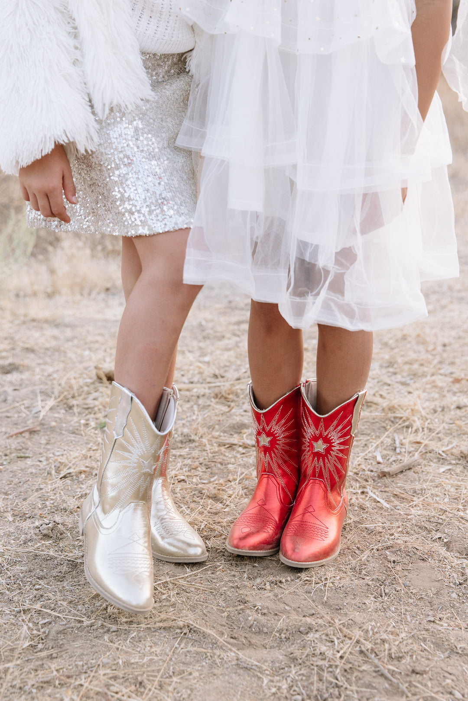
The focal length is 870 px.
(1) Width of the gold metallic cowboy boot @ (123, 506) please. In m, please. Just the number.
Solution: 0.074
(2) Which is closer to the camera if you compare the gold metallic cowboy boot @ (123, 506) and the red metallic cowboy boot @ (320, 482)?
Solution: gold metallic cowboy boot
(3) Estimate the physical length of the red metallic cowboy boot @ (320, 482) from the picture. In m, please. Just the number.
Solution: 0.232
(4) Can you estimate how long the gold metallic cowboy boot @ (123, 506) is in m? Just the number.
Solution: 0.237
